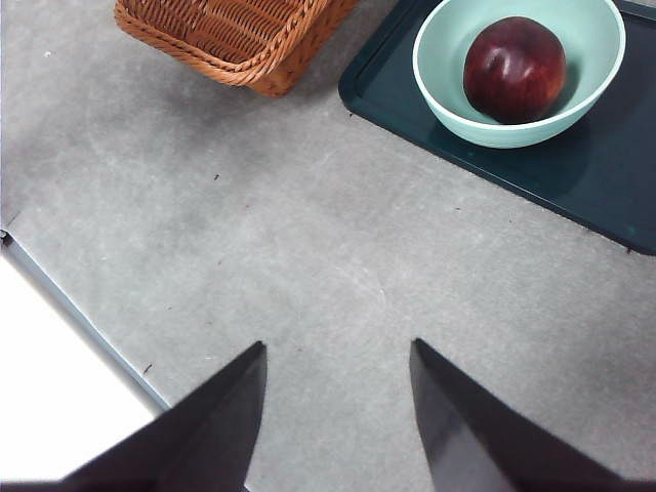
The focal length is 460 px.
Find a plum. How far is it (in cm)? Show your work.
Pixel: (513, 69)
Opposite edges: (469, 48), (560, 93)
Span in pixels = √((560 - 469)² + (93 - 48)²) = 102 px
True span ≈ 6.3 cm
Distance from the camera = focal length · true span / span in pixels = 460 · 6.3 / 102 = 28.4 cm
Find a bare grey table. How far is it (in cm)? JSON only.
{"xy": [309, 267], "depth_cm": 33.1}
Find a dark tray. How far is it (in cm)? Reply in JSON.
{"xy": [574, 189], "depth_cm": 29.6}
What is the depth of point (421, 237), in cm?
31.6
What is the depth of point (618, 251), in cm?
27.9
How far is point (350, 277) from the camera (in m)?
0.320
